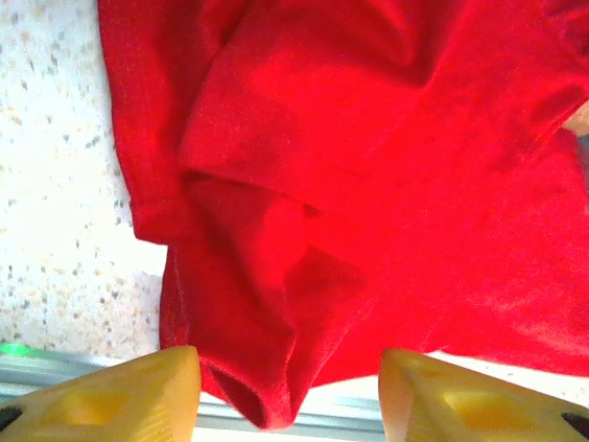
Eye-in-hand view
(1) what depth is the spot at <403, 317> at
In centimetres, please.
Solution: 23.3
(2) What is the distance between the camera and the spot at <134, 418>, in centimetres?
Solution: 6.1
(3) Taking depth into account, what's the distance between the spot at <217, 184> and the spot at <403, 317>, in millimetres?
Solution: 132
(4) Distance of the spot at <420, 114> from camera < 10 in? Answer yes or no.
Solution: yes
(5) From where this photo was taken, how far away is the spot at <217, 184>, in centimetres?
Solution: 17.4
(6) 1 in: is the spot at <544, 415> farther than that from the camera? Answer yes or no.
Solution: yes
